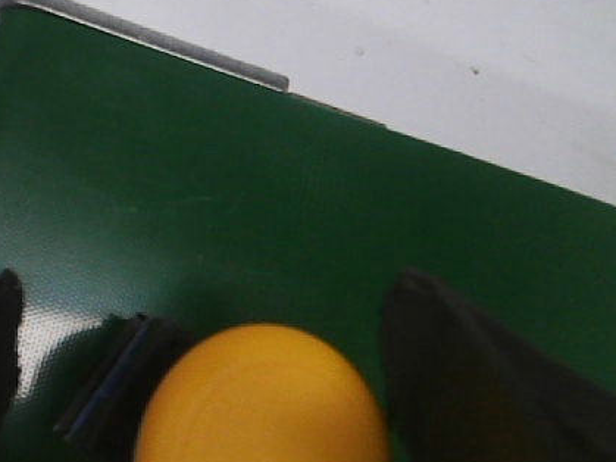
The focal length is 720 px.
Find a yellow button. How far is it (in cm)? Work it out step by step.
Location: (262, 443)
Edge pixels: (138, 434), (385, 434)
Size in pixels = 385 − 138 = 247 px
Actual size ≈ 3.8 cm
Depth = focal length × actual size / size in pixels = 720 × 3.8 / 247 = 11.1 cm
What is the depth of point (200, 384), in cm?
10.9
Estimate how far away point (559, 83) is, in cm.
32.1
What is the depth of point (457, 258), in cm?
20.3
